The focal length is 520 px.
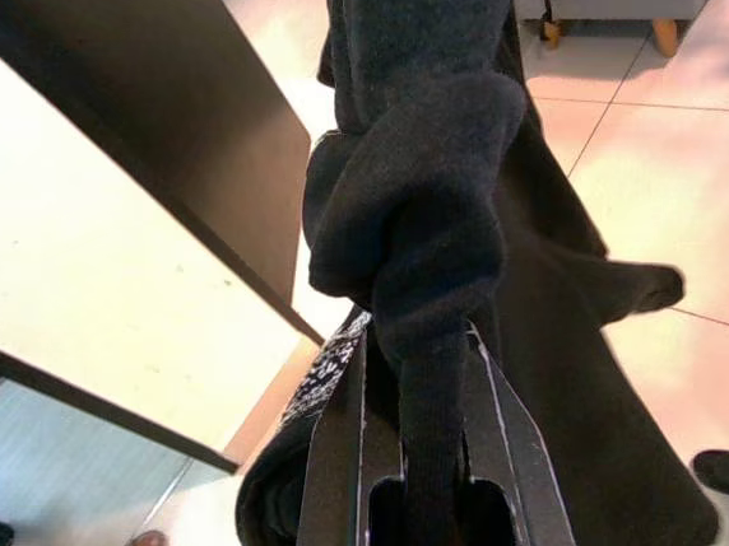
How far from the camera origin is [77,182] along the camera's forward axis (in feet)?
2.647

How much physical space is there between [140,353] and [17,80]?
1.566 feet

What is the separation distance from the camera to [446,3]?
0.075 metres

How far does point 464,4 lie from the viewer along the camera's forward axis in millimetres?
75

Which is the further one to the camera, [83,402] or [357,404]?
[83,402]

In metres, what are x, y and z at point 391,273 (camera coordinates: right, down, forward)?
(0.004, 0.000, 0.070)

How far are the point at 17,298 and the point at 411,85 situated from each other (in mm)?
880

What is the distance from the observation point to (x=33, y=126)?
0.749 metres

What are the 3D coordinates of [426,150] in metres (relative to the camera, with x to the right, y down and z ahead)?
(0.008, -0.016, 0.067)

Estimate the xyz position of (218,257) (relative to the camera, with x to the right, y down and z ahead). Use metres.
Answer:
(-0.288, -0.030, 1.022)

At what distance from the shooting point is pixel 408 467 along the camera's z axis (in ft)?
0.224

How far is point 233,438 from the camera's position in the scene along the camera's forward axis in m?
1.152

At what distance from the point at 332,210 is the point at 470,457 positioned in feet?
0.129

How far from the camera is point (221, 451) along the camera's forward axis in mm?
1132

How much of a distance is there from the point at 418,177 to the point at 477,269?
0.014 m

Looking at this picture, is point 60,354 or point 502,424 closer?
point 502,424

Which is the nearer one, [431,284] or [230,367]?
[431,284]

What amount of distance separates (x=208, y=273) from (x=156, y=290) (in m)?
0.108

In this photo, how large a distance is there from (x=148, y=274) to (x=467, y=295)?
3.084 ft

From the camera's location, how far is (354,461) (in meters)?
0.068

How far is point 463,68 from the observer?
0.075 metres
